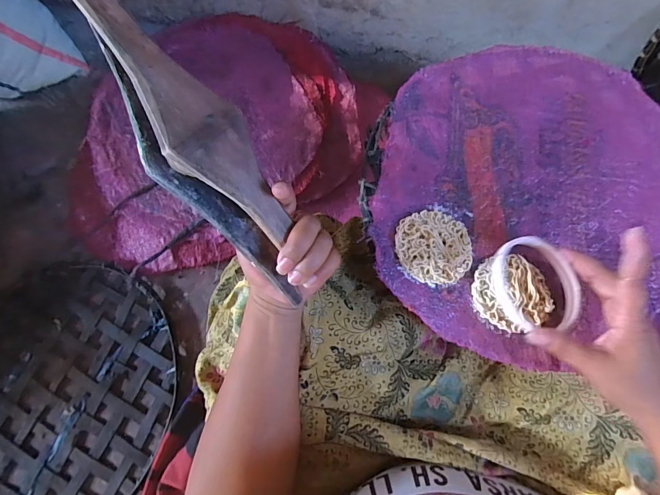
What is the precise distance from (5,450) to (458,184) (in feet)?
2.35

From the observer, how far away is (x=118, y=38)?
0.23 metres

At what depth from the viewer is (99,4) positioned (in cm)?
22.7

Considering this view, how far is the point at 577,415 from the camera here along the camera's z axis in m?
0.37

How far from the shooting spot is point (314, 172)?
59.5 centimetres

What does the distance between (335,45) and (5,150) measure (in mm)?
603

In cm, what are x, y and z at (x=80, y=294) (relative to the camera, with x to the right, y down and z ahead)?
(-38.5, 7.1, 58.6)

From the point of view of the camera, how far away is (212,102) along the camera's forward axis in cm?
25.6

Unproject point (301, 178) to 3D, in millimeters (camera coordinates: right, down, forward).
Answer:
(-45, -113, 589)

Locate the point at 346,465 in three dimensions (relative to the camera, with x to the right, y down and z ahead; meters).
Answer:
(0.016, 0.208, 0.364)

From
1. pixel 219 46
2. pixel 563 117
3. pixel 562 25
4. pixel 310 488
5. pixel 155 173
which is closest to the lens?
pixel 155 173

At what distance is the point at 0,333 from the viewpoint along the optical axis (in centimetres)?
58.4

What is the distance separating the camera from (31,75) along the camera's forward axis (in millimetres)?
652

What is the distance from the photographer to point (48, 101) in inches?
25.90

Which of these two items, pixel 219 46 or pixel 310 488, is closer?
pixel 310 488

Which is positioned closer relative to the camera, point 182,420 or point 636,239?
point 636,239

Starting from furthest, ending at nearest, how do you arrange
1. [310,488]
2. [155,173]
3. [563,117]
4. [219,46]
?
[219,46] → [563,117] → [310,488] → [155,173]

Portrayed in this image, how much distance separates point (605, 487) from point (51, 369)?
0.71m

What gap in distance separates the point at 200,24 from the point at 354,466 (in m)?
0.74

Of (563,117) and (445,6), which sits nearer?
(563,117)

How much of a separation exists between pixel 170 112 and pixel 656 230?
0.47 metres

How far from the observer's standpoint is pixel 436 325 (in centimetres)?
35.9

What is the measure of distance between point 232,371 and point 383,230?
7.93 inches
